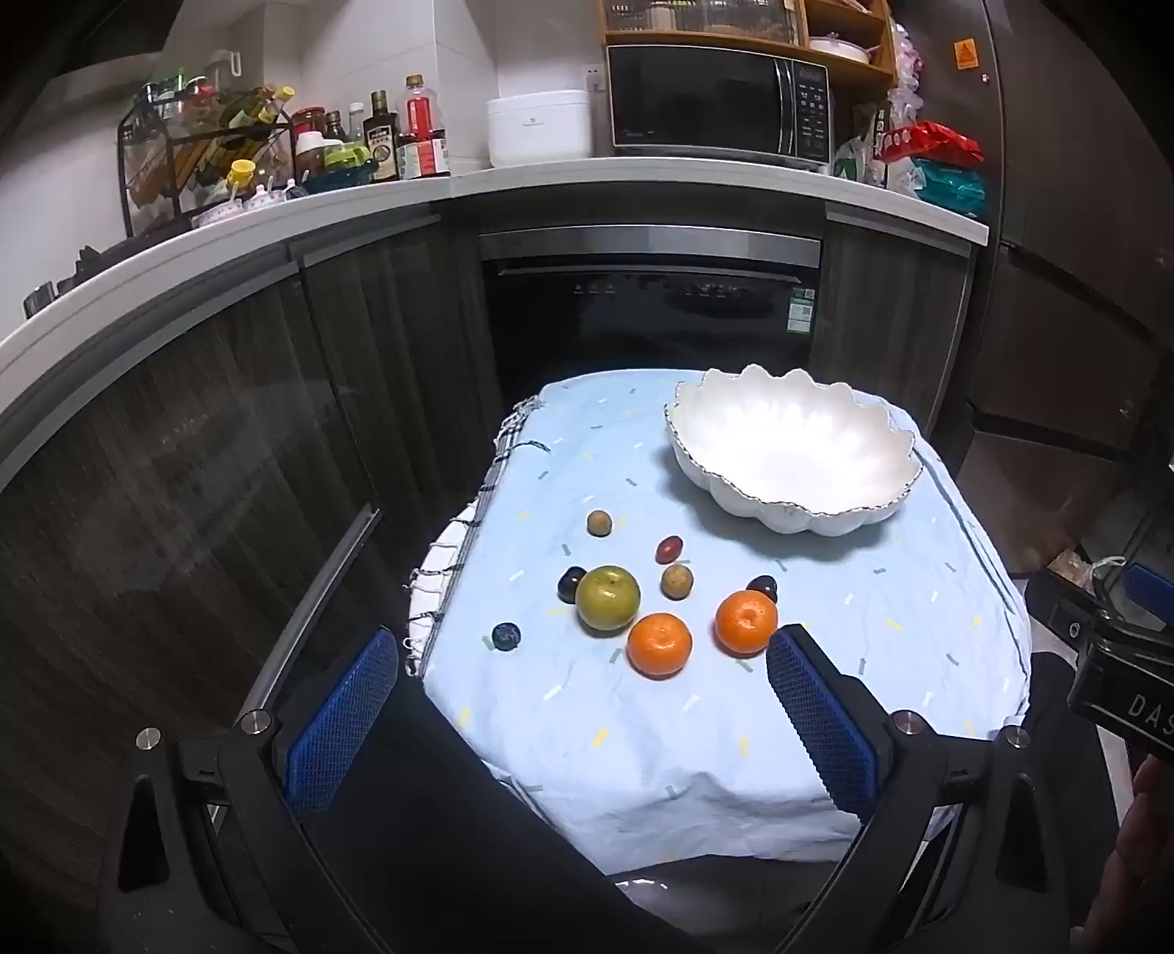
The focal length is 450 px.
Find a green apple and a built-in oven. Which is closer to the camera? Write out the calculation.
Green apple: at (609, 591), depth ~ 31.4 cm
Built-in oven: at (580, 299), depth ~ 72.1 cm
Compare the depths: 31.4 < 72.1
Closer: green apple
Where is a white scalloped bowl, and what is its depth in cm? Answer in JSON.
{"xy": [789, 452], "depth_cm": 49.3}
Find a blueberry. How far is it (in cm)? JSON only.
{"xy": [507, 634], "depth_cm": 32.2}
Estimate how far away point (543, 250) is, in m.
0.671
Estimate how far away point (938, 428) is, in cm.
71.7
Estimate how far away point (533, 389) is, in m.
0.856
